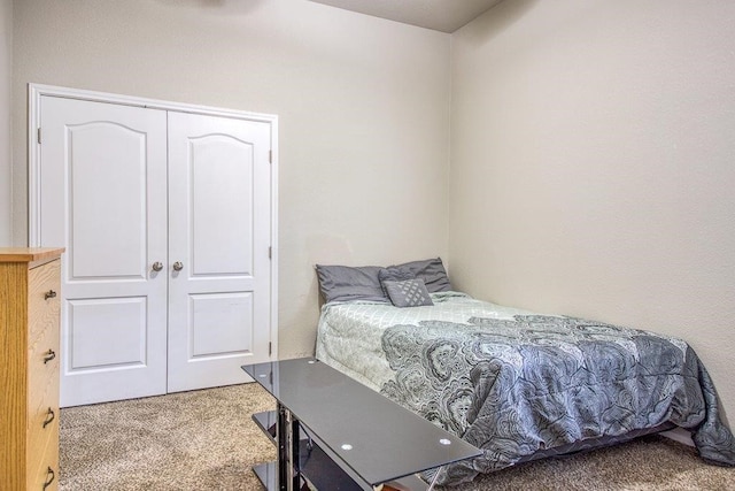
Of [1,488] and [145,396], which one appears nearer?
[1,488]

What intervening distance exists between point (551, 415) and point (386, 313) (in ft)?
4.61

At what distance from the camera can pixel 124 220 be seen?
10.4 feet

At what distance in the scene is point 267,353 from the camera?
3643 millimetres

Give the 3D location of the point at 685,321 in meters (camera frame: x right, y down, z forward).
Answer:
(1.75, 0.42, 2.55)

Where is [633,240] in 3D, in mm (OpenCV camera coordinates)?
(1623, -28, 2820)

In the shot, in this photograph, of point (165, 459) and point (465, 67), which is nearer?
point (165, 459)

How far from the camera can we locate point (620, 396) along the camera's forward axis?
2273mm

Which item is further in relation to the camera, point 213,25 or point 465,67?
point 465,67

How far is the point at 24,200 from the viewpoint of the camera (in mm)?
2924

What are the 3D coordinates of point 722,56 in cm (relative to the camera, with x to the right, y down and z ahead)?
(185, -98, 240)

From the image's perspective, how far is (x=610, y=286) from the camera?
295 centimetres

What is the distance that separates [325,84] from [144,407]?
2.78 metres

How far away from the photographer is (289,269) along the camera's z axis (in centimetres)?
375

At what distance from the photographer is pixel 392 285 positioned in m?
3.74

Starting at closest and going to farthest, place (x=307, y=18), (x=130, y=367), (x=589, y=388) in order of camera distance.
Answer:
1. (x=589, y=388)
2. (x=130, y=367)
3. (x=307, y=18)

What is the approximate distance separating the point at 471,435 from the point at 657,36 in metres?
2.50

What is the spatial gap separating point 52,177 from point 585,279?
3573 millimetres

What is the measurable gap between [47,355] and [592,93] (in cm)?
329

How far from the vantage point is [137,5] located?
3.21 metres

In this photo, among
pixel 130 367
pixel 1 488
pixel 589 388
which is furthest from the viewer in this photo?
pixel 130 367

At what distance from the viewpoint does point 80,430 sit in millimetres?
2621

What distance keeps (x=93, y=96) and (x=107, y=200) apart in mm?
696
